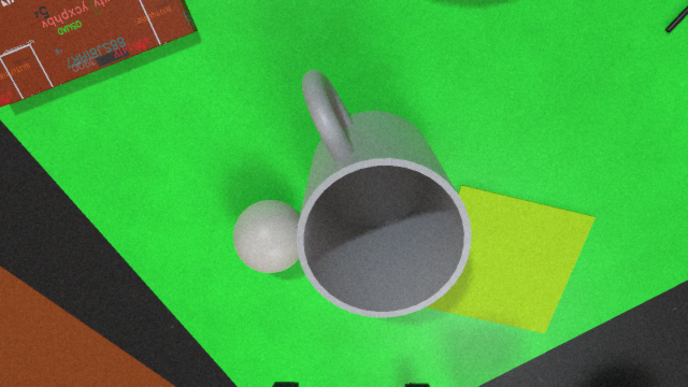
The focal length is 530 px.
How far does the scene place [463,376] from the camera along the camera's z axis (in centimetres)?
36.6

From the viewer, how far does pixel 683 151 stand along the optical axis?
311 mm

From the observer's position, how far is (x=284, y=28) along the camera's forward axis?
0.29 m

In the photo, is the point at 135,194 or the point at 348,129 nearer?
the point at 348,129

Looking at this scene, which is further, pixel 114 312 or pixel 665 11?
pixel 114 312

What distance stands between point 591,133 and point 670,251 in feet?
0.32

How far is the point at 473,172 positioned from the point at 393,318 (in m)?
0.11

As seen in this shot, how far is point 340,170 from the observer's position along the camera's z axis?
0.21 meters

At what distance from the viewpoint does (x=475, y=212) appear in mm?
323

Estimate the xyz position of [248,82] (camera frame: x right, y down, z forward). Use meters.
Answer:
(-0.054, -0.063, 0.299)

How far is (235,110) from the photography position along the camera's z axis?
305 millimetres

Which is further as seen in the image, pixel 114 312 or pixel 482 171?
pixel 114 312

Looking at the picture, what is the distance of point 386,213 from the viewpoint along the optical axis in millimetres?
321

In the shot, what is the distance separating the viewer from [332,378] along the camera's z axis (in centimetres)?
36.8

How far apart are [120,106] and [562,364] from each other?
33.2 cm

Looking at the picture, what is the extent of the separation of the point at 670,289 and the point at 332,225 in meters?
0.23

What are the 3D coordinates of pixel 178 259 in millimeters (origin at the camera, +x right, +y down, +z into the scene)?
(-106, 42, 337)
